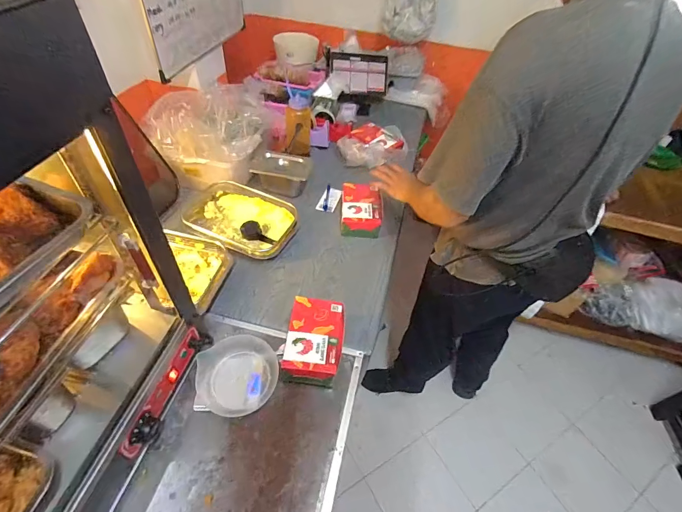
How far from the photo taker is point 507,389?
1.532 m

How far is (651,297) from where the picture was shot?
161.2cm

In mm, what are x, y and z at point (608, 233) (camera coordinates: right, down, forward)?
(1172, -99, 1533)

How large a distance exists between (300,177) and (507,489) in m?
1.420

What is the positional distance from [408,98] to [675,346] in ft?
5.411

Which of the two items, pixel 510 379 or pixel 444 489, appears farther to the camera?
pixel 510 379

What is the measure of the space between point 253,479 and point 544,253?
74.4 cm

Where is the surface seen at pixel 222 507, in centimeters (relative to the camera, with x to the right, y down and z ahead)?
(-20.3, 43.0, 59.7)

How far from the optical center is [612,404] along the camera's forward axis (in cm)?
156.7

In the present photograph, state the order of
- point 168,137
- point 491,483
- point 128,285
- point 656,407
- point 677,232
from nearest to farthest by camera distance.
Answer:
1. point 128,285
2. point 168,137
3. point 677,232
4. point 491,483
5. point 656,407

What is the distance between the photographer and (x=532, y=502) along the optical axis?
52.30 inches

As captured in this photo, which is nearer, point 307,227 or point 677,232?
point 307,227

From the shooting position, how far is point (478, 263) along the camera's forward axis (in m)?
0.827

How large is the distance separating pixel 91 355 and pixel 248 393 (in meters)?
0.281

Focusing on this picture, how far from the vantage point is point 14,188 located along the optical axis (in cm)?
42.1

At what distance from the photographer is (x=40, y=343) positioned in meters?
0.480

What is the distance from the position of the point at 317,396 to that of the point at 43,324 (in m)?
0.474

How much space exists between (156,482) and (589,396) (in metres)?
1.745

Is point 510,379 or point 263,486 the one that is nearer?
point 263,486

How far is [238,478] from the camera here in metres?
0.628

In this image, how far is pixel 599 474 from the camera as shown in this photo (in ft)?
4.379

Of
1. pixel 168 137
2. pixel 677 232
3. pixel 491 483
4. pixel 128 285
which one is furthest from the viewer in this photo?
pixel 491 483

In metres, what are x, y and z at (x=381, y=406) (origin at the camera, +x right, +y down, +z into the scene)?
(0.173, 0.654, 1.515)
